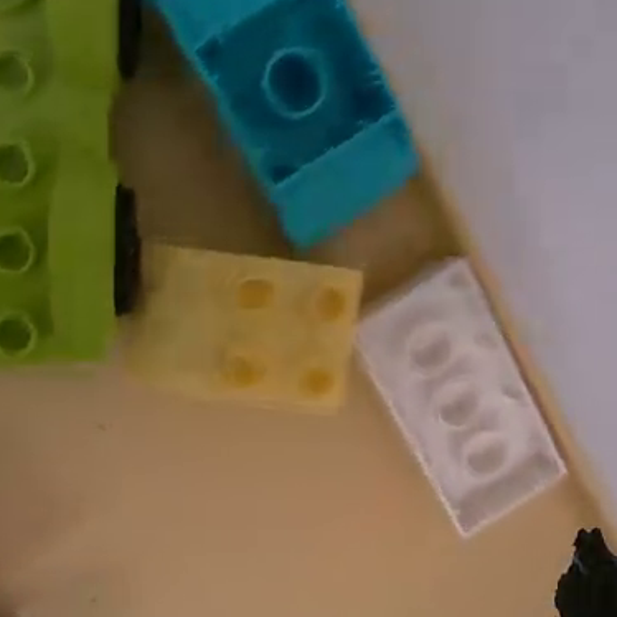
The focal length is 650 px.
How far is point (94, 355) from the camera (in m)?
0.133
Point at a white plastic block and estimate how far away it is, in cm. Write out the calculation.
Location: (461, 396)
Edges: (402, 429), (516, 366)
Size in the image = √((516 − 402)² + (429 − 366)²) = 130 px
Physical size ≈ 3.2 cm
Depth = focal length × physical size / size in the image = 650 × 3.2 / 130 = 16.0 cm
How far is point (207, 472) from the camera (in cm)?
16.4
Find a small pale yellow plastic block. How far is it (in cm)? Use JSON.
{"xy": [246, 330], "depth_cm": 13.5}
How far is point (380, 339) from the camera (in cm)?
14.9
